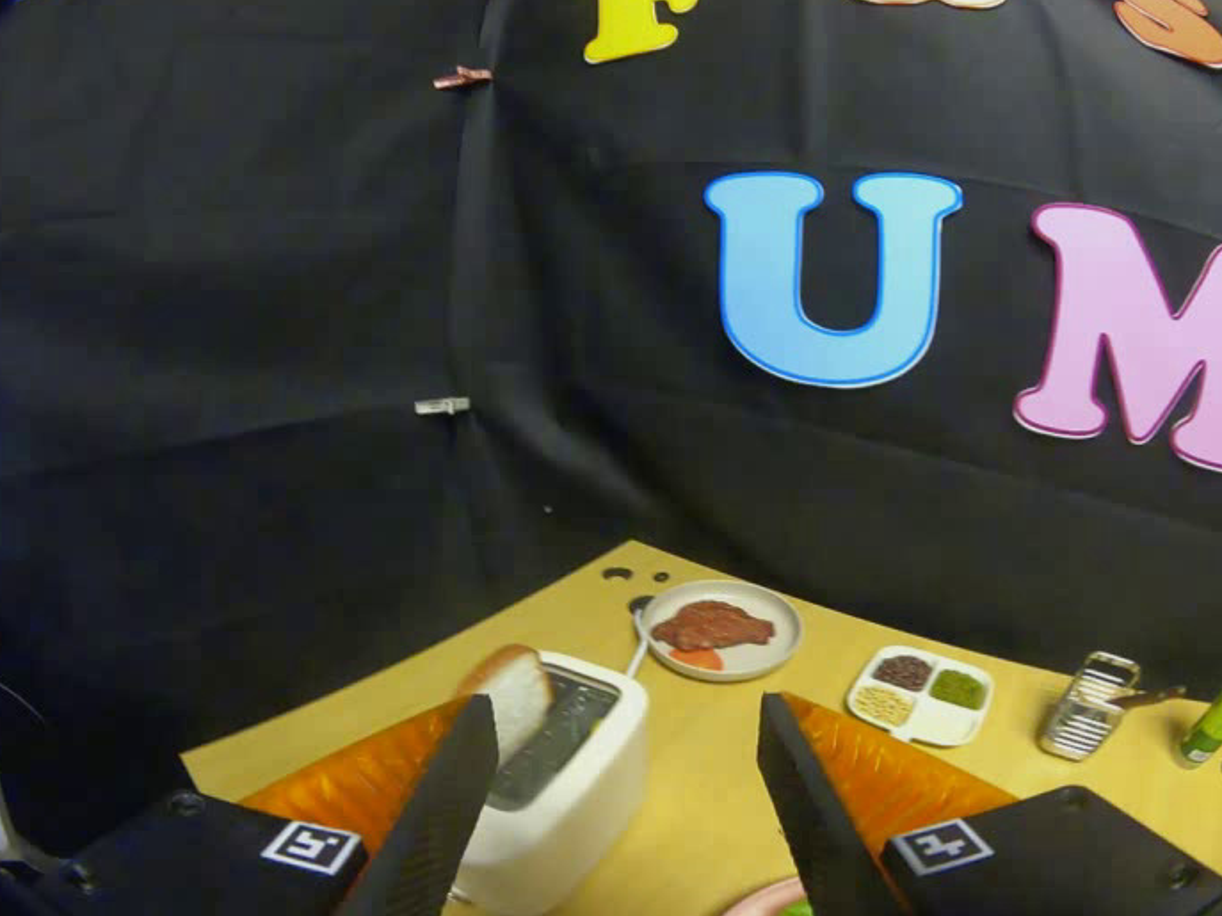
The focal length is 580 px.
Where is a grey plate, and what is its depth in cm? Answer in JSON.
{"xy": [776, 655], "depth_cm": 66.1}
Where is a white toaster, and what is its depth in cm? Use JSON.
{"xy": [559, 817], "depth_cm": 27.2}
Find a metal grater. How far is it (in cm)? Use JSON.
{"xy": [1085, 703], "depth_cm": 42.1}
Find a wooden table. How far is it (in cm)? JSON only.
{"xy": [683, 824], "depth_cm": 42.3}
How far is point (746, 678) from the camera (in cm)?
61.5
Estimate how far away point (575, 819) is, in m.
0.292
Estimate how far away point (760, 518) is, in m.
0.830
